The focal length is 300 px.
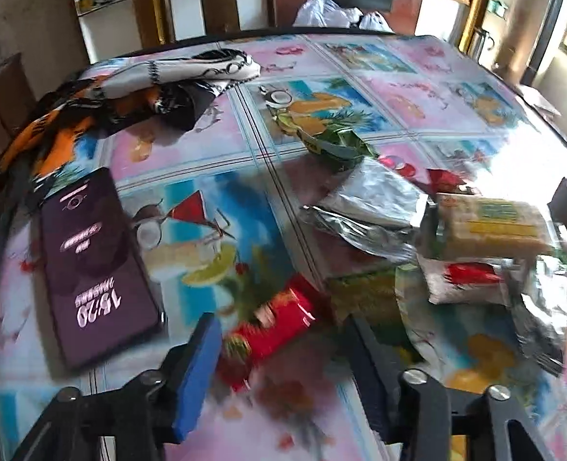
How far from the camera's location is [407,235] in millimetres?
179

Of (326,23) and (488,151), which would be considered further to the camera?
(326,23)

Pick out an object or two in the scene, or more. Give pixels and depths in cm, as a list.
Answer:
- white-red packet (468, 279): 16.3 cm
- silver pouch (366, 206): 18.3 cm
- purple phone (91, 264): 16.9 cm
- patterned cloth (149, 90): 27.0 cm
- yellow-green pack (490, 225): 17.5 cm
- red packet (272, 334): 14.4 cm

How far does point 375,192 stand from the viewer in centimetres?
19.2

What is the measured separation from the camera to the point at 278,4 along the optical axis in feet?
3.95

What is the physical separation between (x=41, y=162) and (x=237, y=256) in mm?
240

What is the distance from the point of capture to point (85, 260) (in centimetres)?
17.0

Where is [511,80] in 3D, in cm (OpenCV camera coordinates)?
(214.0, -143.9, 192.3)

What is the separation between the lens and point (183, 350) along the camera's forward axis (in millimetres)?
89

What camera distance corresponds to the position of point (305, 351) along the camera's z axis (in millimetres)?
154

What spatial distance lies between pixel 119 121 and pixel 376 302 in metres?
0.30

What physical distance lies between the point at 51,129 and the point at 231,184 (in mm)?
230

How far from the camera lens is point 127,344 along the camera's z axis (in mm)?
145

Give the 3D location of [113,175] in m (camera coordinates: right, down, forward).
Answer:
(-0.150, -0.050, 0.230)

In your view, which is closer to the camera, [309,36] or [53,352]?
[53,352]

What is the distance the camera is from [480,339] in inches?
6.14

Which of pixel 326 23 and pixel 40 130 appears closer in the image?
pixel 40 130

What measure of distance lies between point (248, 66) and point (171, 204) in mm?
200
